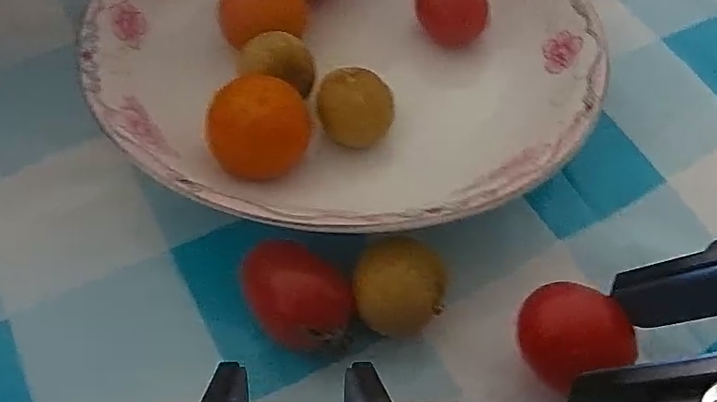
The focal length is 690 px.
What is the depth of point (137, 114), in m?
0.214
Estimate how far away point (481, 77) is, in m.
0.240
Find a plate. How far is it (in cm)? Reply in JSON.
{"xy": [487, 116], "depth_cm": 23.0}
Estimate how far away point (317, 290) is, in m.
0.181
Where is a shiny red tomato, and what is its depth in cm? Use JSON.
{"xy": [451, 5], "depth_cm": 23.6}
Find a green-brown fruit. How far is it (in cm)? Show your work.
Position in the image: (401, 277)
Endpoints: (353, 287), (446, 287)
Size in the image = 446 - 353 = 93 px
Physical size ≈ 2.5 cm
Depth = focal length · physical size / size in the image = 690 · 2.5 / 93 = 18.5 cm
